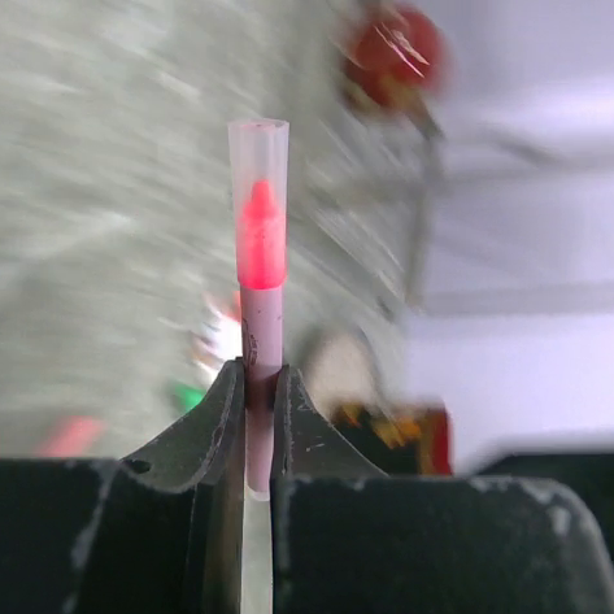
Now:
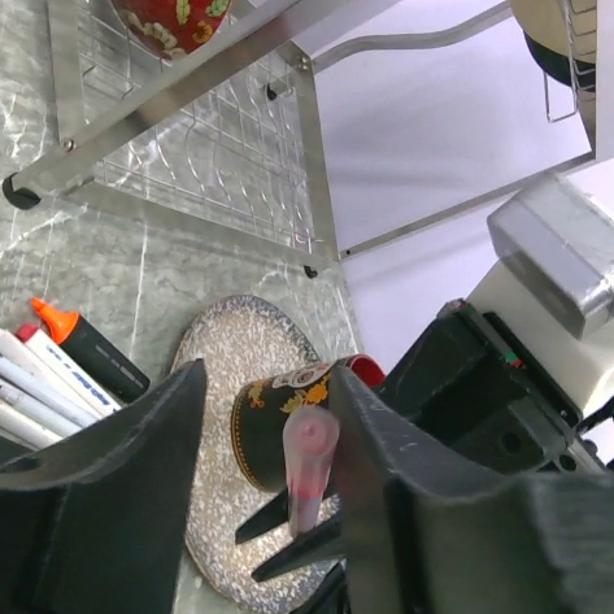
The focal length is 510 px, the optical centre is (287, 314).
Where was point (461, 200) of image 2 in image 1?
[524, 289]
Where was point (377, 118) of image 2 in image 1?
[470, 195]
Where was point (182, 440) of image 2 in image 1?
on the gripper
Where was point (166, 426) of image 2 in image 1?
on the gripper
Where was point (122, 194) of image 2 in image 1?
[320, 230]
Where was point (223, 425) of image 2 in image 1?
hidden
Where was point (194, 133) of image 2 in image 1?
[345, 177]
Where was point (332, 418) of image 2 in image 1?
on the gripper
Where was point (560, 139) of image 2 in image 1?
out of view
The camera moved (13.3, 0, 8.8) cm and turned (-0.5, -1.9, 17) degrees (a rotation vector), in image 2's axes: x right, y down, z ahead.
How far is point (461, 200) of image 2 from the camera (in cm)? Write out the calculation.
In image 1: (524, 289)
Lens distortion: small
With the camera's turn undone = (524, 289) rotated by (0.5, 1.9, -17) degrees = (526, 212)
Parallax in x = 526 - 461 = 65 px
Pixels from centre = 526 - 287 = 239 px
Depth = (focal length * move right - pixels from centre * move ahead) / parallax = (510 * 13.3 - 239 * 8.8) / 65 = (6783 - 2103.2) / 65 = 4679.8 / 65 = 72.0 cm
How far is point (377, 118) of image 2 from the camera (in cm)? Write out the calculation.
In image 1: (470, 195)
Lens distortion: small
With the camera's turn undone = (470, 195) rotated by (0.5, 1.9, -17) degrees = (445, 137)
Parallax in x = 445 - 377 = 68 px
Pixels from centre = 445 - 287 = 158 px
Depth = (focal length * move right - pixels from centre * move ahead) / parallax = (510 * 13.3 - 158 * 8.8) / 68 = (6783 - 1390.4) / 68 = 5392.6 / 68 = 79.3 cm
